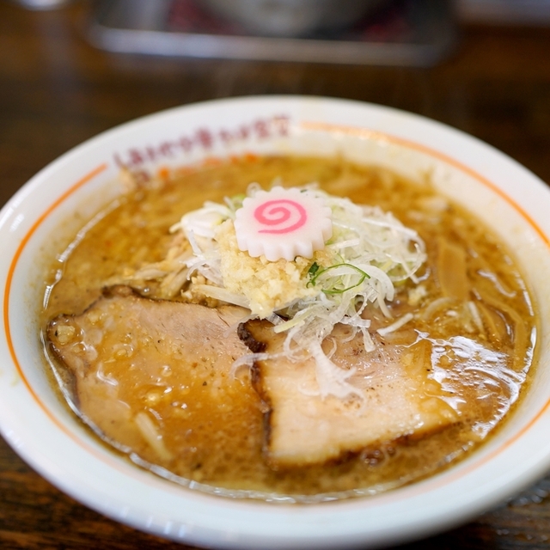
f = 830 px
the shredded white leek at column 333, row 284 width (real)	8.2 cm
